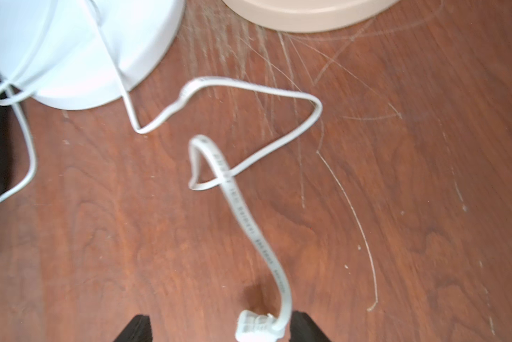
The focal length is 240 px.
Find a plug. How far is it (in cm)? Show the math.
Position in the image: (255, 333)
Opposite edges: (238, 321), (279, 338)
Apparent span = √((279 - 238)² + (338 - 321)²) = 44 px
Actual span ≈ 2.9 cm
Depth = focal length · actual span / apparent span = 240 · 2.9 / 44 = 15.8 cm
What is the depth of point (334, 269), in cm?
17.4
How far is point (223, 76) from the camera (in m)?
0.215
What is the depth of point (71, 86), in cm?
21.7
